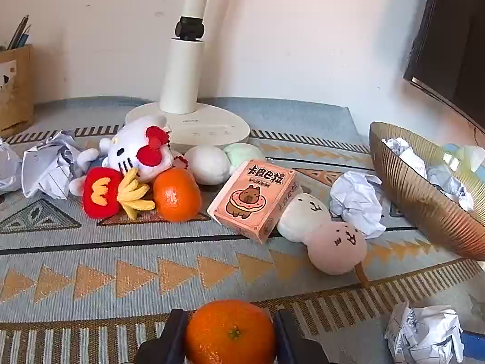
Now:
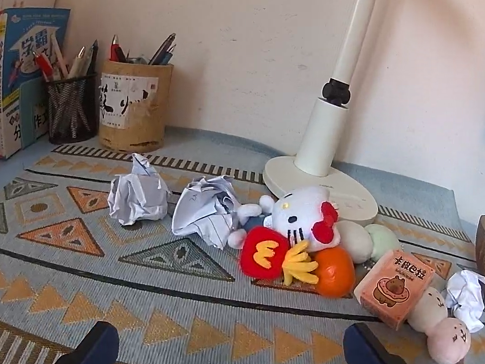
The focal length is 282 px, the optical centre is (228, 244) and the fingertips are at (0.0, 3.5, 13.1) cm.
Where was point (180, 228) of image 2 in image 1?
[30, 190]
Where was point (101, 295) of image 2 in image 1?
out of view
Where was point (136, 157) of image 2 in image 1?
out of view
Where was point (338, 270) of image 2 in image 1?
[178, 191]
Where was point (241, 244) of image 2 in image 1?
[82, 189]
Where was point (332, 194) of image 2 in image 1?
[196, 127]
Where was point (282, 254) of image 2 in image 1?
[115, 188]
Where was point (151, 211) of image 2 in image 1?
[6, 182]
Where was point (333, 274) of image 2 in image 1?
[174, 196]
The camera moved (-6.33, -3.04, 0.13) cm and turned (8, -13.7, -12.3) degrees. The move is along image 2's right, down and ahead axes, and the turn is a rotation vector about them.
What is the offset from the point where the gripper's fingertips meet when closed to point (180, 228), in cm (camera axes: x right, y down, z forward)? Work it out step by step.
Match in image 1: (30, 190)
Lens distortion: too large to triangulate
Depth by eye ≈ 21.0 cm
Right of the camera = (x - centre x) · depth / focal length = (180 - 228) · 21.0 / 282 = -3.6 cm
Down from the camera = (y - centre y) · depth / focal length = (228 - 244) · 21.0 / 282 = -1.2 cm
From the fingertips = (right, down, depth) - fingertips = (-3.6, -1.2, 21.0) - (0.0, 3.5, 13.1) = (-3.6, -4.7, 7.9) cm
Between the fingers? no
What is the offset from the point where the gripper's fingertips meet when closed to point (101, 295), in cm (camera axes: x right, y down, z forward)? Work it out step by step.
Match in image 1: out of view, so can't triangulate
Depth by eye ≈ 17.0 cm
Right of the camera ≈ -8.4 cm
Down from the camera ≈ 3.4 cm
From the fingertips = (right, down, depth) - fingertips = (-8.4, 3.4, 17.0) - (0.0, 3.5, 13.1) = (-8.4, -0.1, 3.9) cm
Between the fingers? no
